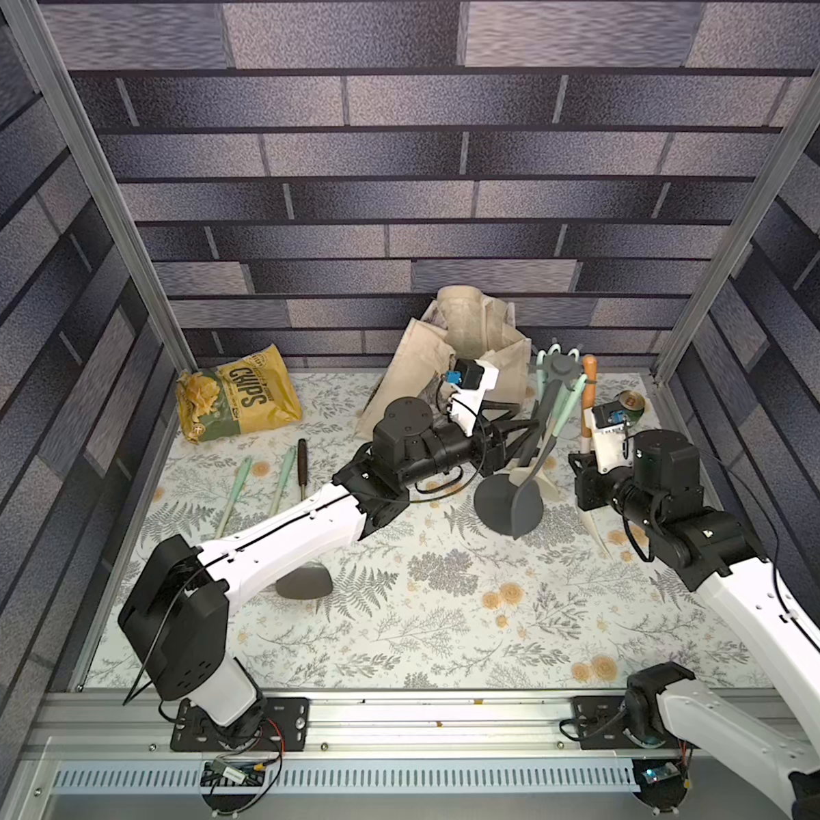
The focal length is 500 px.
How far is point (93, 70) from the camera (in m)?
0.760
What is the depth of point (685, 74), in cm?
79.1
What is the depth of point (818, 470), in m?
0.801
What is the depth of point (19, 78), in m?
0.719
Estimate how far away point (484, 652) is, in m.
0.824
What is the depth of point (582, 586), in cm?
89.8
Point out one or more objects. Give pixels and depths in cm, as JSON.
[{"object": "aluminium rail frame", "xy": [439, 751], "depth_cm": 75.1}, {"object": "yellow green chips bag", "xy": [257, 390], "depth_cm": 109.7}]
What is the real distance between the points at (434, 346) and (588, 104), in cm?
47.4
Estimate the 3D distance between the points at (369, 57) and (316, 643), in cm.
94.7
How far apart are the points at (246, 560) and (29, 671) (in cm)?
55.2
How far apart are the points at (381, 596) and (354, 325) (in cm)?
61.0
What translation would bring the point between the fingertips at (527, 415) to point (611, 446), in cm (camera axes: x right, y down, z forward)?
10.7, 4.1, -2.2
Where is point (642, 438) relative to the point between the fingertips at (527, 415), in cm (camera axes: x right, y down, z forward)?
11.1, 2.7, -9.9
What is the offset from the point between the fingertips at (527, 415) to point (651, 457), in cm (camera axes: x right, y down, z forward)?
10.9, 4.8, -12.3
